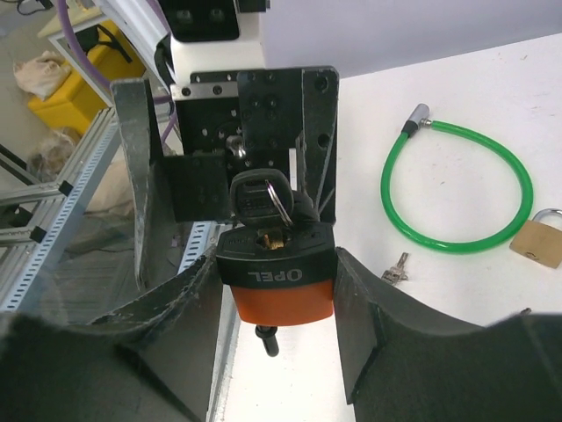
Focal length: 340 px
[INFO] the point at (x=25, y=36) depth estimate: 2372 millimetres
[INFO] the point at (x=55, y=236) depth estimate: 708 millimetres
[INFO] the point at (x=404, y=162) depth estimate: 519 millimetres
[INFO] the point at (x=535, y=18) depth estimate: 627 millimetres
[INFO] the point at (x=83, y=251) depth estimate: 815 millimetres
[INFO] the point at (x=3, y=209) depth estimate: 850 millimetres
